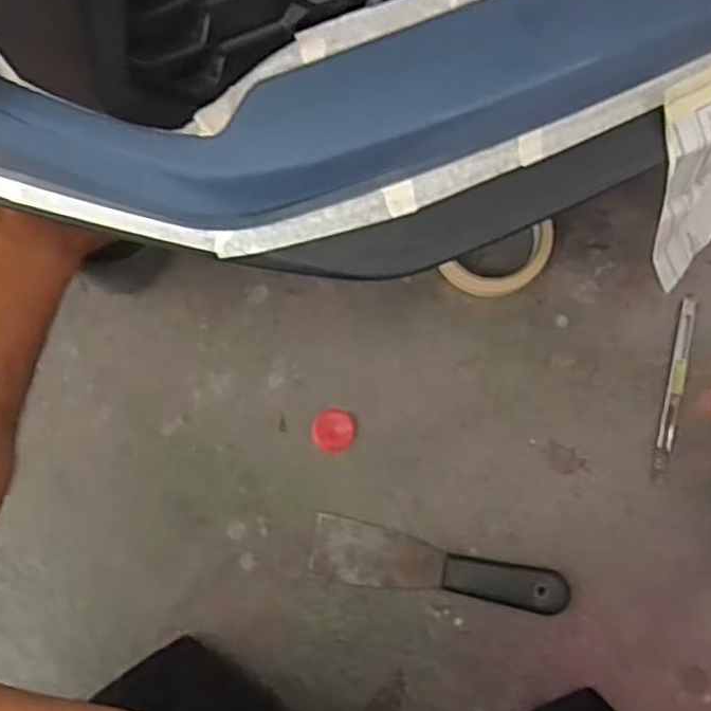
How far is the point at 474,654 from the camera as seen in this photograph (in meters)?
0.564

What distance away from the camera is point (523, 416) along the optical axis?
23.28 inches

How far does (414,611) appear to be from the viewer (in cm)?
56.7

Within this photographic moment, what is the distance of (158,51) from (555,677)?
0.511 metres

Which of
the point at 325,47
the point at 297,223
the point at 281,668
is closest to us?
the point at 325,47

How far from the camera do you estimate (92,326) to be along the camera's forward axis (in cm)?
60.3

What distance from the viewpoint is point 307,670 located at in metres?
0.566

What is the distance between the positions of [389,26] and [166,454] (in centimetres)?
37.9

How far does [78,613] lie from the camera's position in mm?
573

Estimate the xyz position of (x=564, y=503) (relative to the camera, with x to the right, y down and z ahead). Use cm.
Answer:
(16.7, 11.8, 57.7)

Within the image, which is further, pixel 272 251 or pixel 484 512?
pixel 484 512

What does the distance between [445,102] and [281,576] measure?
381 mm

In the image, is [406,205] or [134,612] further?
[134,612]

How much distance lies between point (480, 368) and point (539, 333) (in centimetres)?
5.7

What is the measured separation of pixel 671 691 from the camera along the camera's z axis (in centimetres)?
54.9

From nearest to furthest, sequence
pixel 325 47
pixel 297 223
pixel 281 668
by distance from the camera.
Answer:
1. pixel 325 47
2. pixel 297 223
3. pixel 281 668

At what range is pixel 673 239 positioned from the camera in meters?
0.494

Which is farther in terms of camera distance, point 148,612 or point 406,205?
point 148,612

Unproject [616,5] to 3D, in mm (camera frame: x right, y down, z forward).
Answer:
(132, -177, 368)

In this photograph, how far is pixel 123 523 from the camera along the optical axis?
583 millimetres

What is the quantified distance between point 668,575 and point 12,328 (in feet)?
1.704

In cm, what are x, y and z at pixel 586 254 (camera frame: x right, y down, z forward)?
(19.3, -8.4, 60.4)

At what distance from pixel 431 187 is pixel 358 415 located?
9.38 inches
